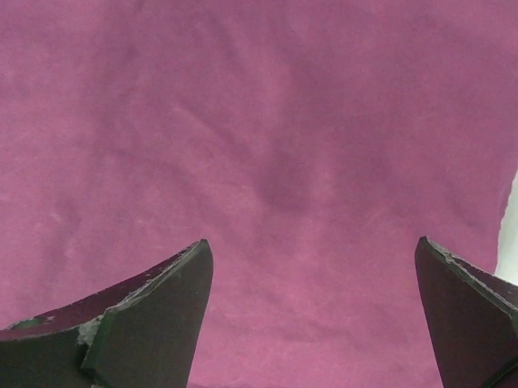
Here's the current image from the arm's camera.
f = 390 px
<question>gap between jaw tips and the purple cloth located at (291, 122)? No need to be exact.</question>
<answer>I estimate 96 mm.</answer>
